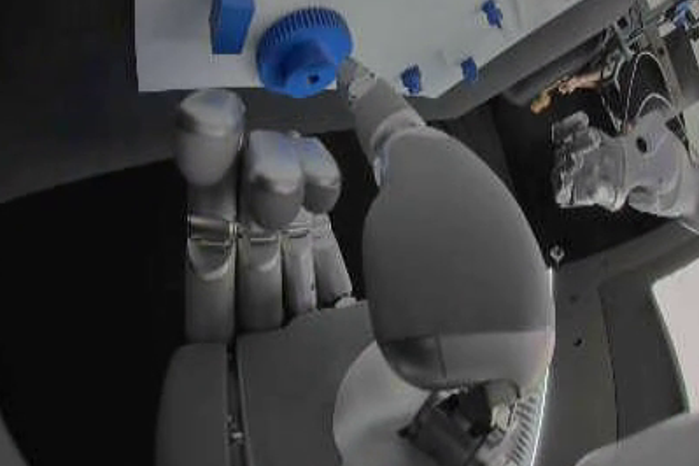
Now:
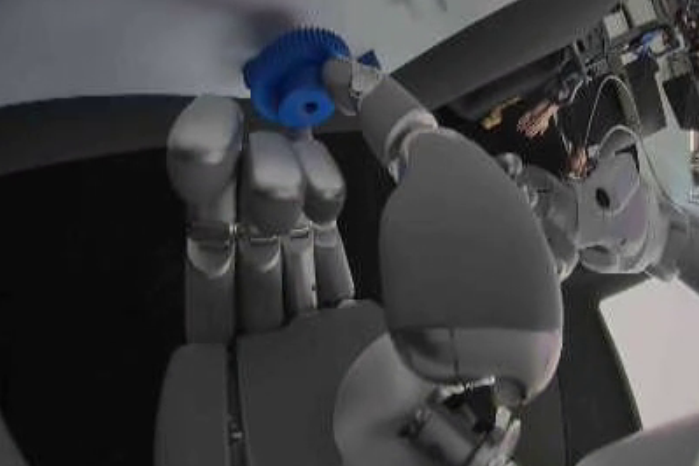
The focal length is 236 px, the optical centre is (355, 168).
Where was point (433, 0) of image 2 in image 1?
[514, 23]
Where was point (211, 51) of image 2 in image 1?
[394, 60]
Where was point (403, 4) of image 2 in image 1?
[498, 27]
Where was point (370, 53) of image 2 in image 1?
[471, 58]
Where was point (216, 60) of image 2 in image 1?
[393, 65]
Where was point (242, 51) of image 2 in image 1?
[409, 60]
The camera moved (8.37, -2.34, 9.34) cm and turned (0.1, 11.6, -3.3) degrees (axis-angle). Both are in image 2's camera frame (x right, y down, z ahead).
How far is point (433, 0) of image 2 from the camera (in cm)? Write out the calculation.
Match in image 1: (514, 23)
Lens distortion: too large to triangulate
Depth by eye ≈ 15.3 cm
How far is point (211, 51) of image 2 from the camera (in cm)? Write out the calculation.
Match in image 1: (394, 60)
Lens distortion: too large to triangulate
Depth by eye ≈ 11.8 cm
